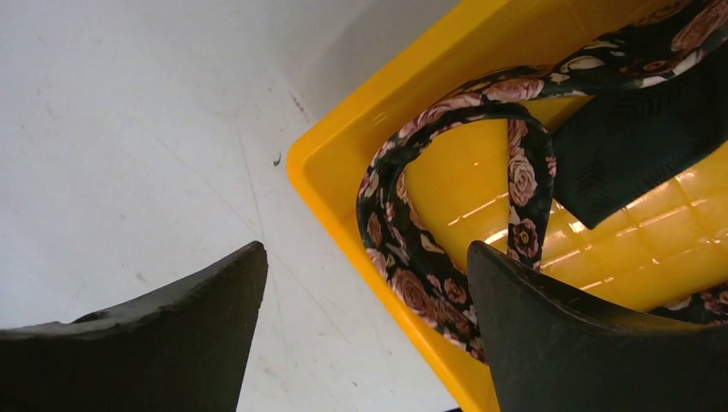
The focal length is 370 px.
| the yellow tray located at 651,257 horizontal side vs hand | right |
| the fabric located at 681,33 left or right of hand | right |
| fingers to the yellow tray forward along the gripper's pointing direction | 3.0 cm |
